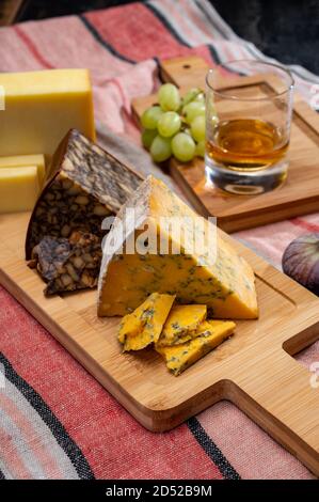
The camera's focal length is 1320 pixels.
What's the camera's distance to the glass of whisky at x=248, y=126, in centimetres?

99.8

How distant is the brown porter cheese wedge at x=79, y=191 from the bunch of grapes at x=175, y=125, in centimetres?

14.9

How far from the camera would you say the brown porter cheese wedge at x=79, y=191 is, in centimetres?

89.7

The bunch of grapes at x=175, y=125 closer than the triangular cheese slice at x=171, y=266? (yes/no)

No

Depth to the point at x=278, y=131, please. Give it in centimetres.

99.2

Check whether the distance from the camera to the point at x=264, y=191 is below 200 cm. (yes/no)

Yes

